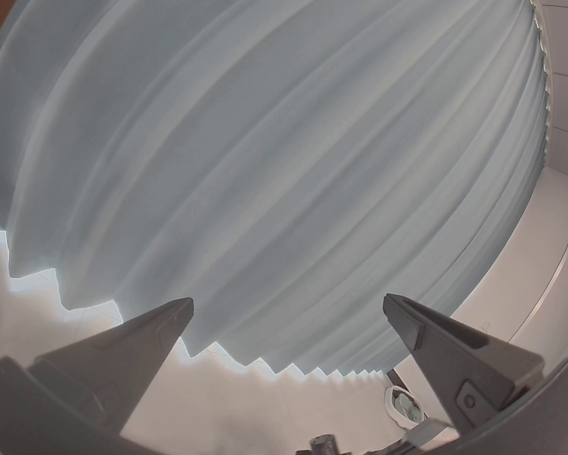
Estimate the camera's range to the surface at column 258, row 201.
371 mm
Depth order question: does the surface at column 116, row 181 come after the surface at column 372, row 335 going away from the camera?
No
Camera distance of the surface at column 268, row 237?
527 mm
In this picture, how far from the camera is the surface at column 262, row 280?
537 mm
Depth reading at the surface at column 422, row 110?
385 mm
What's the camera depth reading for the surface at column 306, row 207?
501 mm
